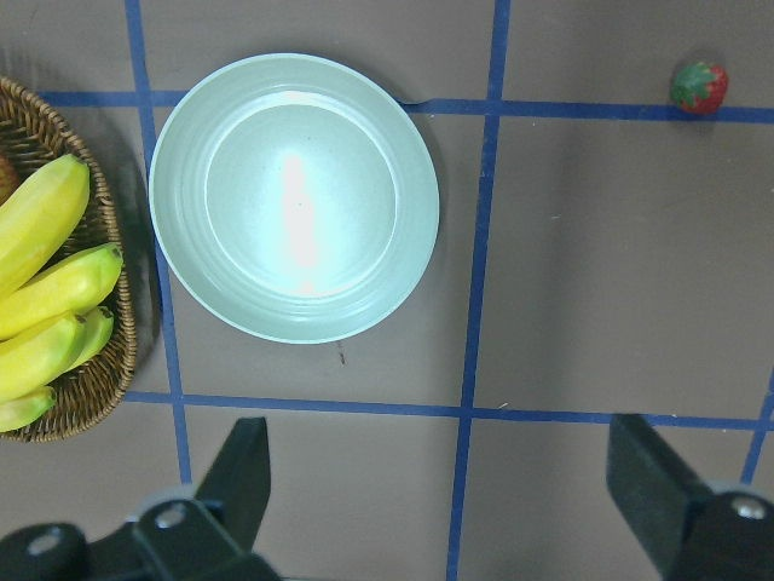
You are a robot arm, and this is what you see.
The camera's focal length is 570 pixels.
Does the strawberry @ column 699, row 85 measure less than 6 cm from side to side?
yes
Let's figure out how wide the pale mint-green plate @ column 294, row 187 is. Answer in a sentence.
In reality, the pale mint-green plate @ column 294, row 187 is 19.5 cm wide.
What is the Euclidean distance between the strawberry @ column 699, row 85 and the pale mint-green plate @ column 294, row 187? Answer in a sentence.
As the crow flies, the strawberry @ column 699, row 85 to the pale mint-green plate @ column 294, row 187 is 26.6 cm.
